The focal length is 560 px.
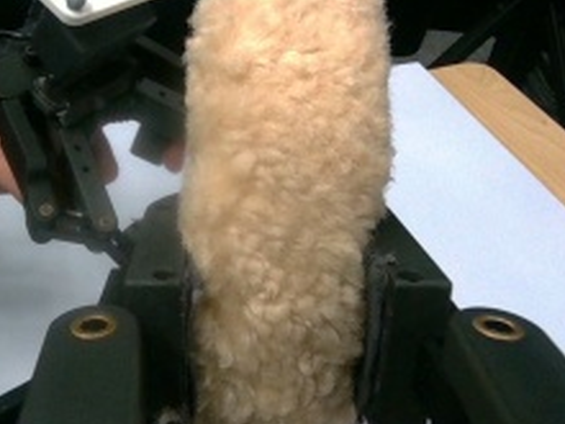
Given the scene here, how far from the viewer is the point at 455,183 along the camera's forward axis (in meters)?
0.49

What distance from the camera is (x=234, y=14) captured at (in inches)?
3.23

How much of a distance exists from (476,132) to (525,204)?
9.2 cm

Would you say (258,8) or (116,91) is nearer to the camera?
(258,8)

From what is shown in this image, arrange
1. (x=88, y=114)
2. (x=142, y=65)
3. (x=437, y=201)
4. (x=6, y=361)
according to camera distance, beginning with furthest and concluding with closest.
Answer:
(x=437, y=201) > (x=6, y=361) > (x=142, y=65) > (x=88, y=114)

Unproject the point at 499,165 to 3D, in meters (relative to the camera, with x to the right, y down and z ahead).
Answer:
(0.184, -0.040, 0.508)

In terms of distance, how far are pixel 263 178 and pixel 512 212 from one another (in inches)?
17.04

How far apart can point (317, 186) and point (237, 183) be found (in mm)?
12

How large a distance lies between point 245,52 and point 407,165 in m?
0.43

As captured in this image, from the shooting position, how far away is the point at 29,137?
20.1 centimetres

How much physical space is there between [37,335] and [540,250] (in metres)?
0.37

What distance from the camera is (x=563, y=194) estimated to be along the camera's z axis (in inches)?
20.28

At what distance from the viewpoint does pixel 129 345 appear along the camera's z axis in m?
0.06

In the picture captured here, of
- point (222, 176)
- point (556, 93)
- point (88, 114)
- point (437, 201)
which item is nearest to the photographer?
point (222, 176)

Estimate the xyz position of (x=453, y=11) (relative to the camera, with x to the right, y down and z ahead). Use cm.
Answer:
(42.6, -50.9, 148.3)

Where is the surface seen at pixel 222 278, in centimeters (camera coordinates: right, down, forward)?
(-0.9, 1.0, 8.0)

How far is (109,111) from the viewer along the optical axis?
0.22 metres

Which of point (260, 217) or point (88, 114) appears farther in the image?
point (88, 114)

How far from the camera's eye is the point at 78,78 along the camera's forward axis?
0.21 meters

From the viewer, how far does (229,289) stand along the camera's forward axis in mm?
80

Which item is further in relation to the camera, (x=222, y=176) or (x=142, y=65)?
(x=142, y=65)

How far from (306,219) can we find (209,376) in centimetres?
2.7

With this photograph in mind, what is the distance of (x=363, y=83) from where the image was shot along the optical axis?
0.08 metres
